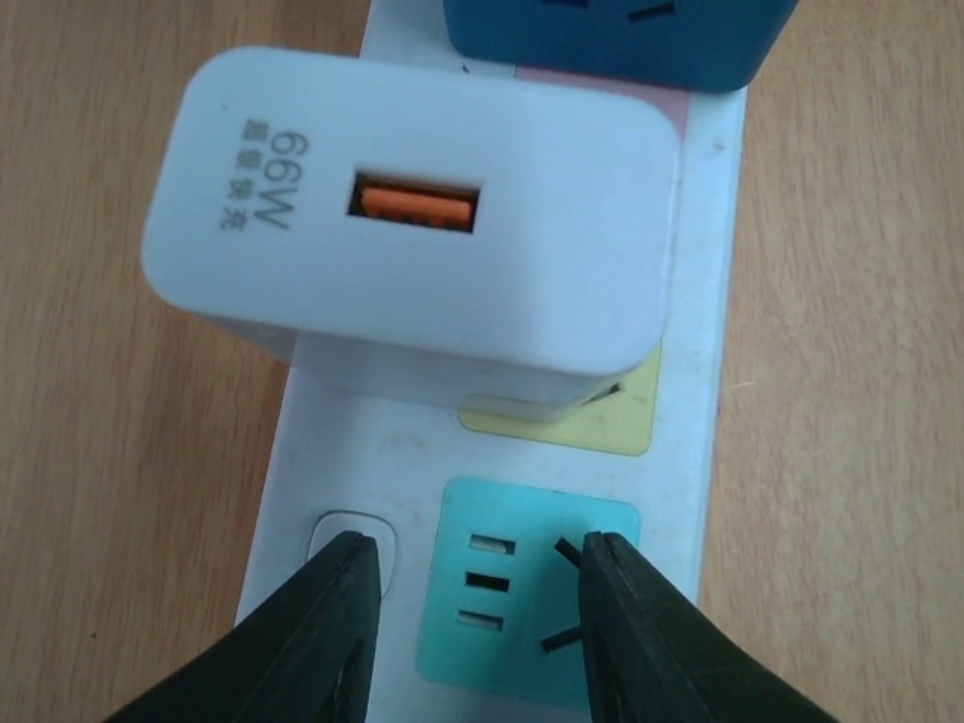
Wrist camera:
Need to move the gripper away from the teal cube adapter at 708,45 — which way sideways should it go? left
The white plug at 433,237 stays put; if you carried the teal cube adapter at 708,45 there, would you move it right or left across the image? left
Is the teal cube adapter at 708,45 closer to the camera or farther from it than the white plug at 433,237? farther
Horizontal position check: is the teal cube adapter at 708,45 right or left of the socket at 503,594 in the image? right
Moving the socket at 503,594 so it sits at the white plug at 433,237: farther from the camera, or closer to the camera? closer
